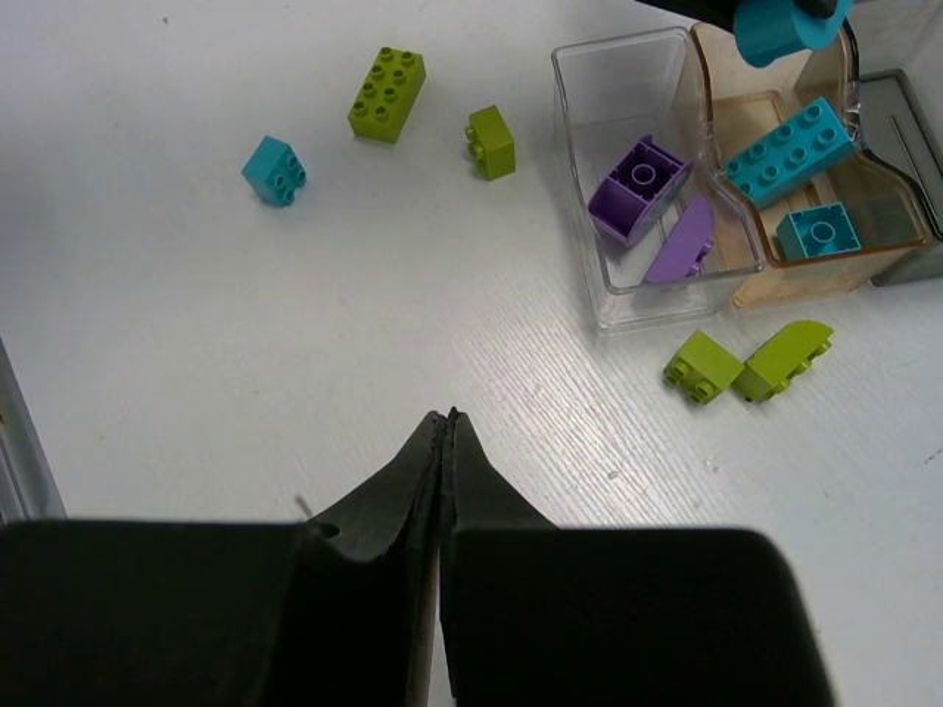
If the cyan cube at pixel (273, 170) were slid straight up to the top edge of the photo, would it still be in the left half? Yes.
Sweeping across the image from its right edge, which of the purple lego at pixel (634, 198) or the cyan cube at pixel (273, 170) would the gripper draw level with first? The purple lego.
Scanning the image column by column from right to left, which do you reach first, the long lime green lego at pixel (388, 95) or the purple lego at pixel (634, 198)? The purple lego.
